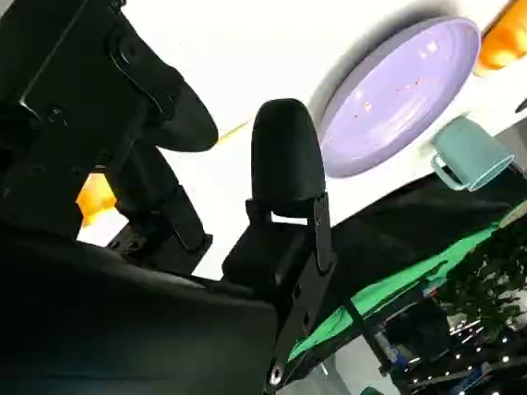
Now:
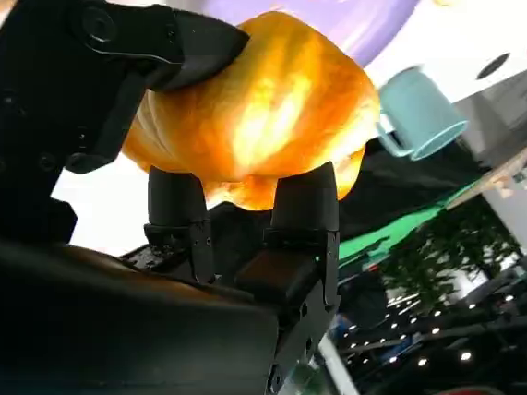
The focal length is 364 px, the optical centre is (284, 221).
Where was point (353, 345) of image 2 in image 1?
[415, 380]
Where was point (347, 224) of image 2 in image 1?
[408, 252]
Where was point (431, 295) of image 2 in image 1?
[495, 320]
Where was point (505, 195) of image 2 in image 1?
out of view
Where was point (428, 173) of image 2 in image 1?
[481, 198]
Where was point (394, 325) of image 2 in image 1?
[458, 355]
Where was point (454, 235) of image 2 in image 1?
[512, 254]
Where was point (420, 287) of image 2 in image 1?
[482, 311]
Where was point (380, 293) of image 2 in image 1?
[441, 320]
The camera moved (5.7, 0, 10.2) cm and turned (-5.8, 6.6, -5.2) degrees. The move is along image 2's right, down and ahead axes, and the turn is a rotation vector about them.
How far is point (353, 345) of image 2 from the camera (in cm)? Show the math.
Match in image 1: (415, 380)
Lens distortion: small
With the camera's turn undone = (415, 380) rotated by (5.8, -6.6, 5.2) degrees = (353, 342)
Disparity in y = 342 − 345 = -3 px, too small to triangulate
Depth by eye ≈ 446.1 cm
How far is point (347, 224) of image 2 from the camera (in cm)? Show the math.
Match in image 1: (408, 252)
Lens distortion: small
With the camera's turn undone = (408, 252) rotated by (5.8, -6.6, 5.2) degrees = (361, 224)
Disparity in x = 361 − 347 = 14 px
Pixels from centre = 361 − 284 = 77 px
Depth = (focal length × move right − pixels from centre × move ahead) ÷ disparity = (364 × 5.7 − 77 × 10.2) ÷ 14 = (2074.8 − 785.4) ÷ 14 = 1289.4 ÷ 14 = 92.1 cm
